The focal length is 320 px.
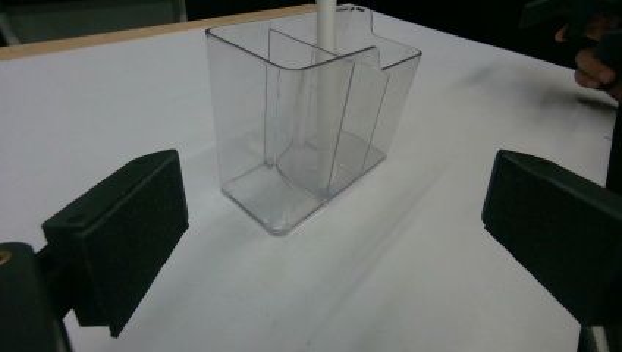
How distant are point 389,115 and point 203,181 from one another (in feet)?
0.450

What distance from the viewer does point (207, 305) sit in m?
0.153

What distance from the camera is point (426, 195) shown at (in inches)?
9.17

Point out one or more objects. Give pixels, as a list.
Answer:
- clear plastic divided holder (308, 125)
- white stick (327, 44)

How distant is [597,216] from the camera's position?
0.063 meters

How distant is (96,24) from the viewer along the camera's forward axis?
1.469m

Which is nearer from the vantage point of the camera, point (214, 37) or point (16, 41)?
point (214, 37)

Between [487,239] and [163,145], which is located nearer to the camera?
[487,239]

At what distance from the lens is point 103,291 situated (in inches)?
2.37

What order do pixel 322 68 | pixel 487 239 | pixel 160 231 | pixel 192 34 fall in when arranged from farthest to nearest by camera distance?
pixel 192 34 > pixel 487 239 > pixel 322 68 > pixel 160 231

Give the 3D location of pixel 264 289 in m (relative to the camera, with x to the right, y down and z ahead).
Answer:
(-0.024, 0.058, 0.163)

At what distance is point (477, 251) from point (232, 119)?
0.166m

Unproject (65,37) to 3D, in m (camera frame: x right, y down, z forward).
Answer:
(-1.094, -0.619, 1.405)

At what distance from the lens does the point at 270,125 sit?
149 millimetres

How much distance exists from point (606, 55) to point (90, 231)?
421 millimetres

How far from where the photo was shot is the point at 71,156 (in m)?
0.227

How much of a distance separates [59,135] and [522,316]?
333 millimetres

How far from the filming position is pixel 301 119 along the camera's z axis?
144mm
